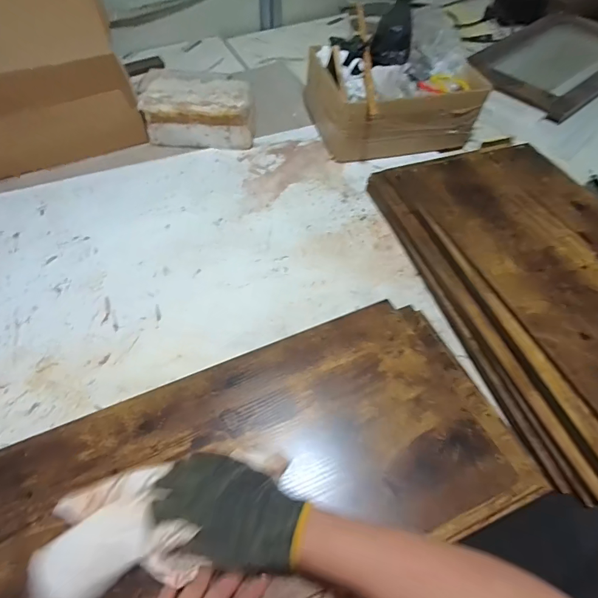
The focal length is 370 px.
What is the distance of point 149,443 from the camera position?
42.9 centimetres

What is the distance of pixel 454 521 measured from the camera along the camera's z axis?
41.0 cm

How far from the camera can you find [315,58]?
0.851 meters

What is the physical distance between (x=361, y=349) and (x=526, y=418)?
220 mm

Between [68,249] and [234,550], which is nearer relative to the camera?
[234,550]

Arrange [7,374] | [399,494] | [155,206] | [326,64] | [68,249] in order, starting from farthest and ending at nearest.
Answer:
[326,64] → [155,206] → [68,249] → [7,374] → [399,494]

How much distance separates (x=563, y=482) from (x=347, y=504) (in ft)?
0.841

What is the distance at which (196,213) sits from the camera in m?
0.715

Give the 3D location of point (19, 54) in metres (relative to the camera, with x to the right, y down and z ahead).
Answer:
(-0.765, -0.666, 0.986)

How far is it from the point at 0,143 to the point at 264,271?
2.142 feet

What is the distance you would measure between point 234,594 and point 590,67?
1.370 m

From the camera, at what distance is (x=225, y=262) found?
64.6 centimetres

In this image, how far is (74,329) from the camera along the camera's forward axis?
1.824 feet

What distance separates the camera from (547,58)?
1.059 metres

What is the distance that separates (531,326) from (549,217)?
228 mm

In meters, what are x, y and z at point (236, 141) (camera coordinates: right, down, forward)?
(-0.142, -0.349, 0.827)

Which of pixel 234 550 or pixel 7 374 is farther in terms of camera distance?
pixel 7 374

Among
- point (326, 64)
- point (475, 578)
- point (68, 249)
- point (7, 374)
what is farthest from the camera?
point (326, 64)

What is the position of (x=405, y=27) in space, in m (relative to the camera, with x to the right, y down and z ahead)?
(0.215, -0.557, 0.797)

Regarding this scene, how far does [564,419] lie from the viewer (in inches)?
17.71

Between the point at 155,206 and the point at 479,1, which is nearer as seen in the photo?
the point at 155,206

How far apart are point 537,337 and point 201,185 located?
0.641 metres

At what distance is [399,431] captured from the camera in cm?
45.8
